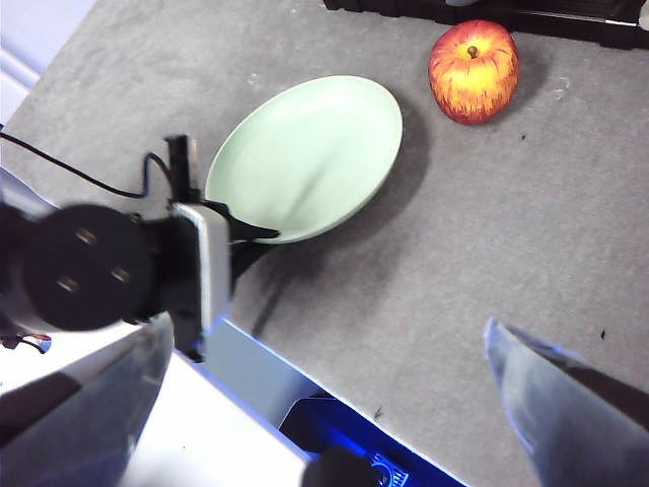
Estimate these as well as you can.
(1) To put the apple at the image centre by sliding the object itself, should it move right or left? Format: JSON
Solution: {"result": "left"}
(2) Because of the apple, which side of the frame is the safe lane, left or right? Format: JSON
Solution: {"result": "left"}
